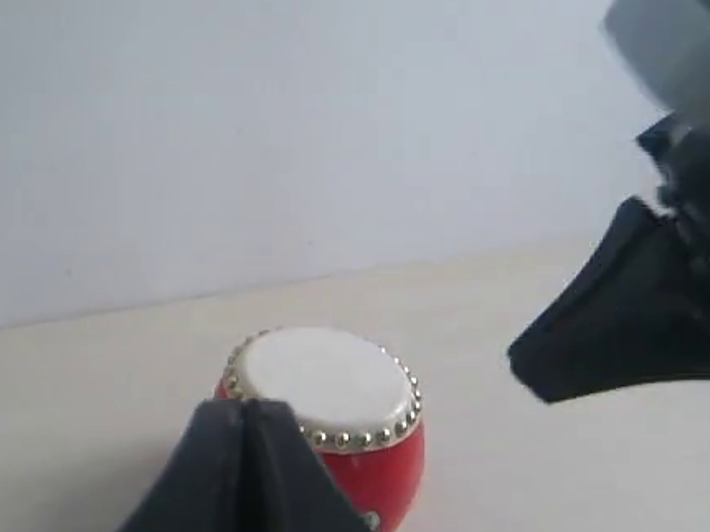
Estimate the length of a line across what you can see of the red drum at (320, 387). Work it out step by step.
True size ≈ 13.0 cm
Endpoints: (259, 334), (421, 475)
Apparent size = sqrt((421 - 259)^2 + (475 - 334)^2) = 215 px
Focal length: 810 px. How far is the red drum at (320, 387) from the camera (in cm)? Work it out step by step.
Depth = focal length * true size / apparent size = 810 * 13.0 / 215 = 49.0 cm
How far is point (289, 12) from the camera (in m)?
0.690
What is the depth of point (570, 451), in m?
0.623
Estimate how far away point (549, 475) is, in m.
0.597
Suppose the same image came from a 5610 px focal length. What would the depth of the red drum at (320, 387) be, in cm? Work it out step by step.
Depth = focal length * true size / apparent size = 5610 * 13.0 / 215 = 339.2 cm
